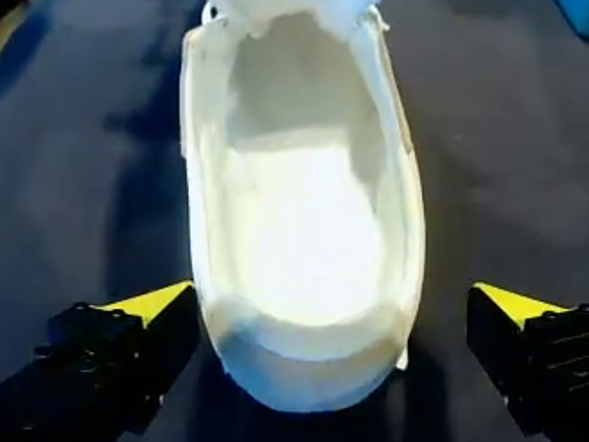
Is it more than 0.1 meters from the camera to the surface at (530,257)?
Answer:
Yes.
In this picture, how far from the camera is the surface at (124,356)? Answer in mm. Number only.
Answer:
77
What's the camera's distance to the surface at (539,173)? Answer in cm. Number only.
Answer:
22.0
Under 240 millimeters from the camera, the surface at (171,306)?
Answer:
Yes.
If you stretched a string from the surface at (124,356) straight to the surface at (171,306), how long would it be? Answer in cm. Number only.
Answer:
3.1
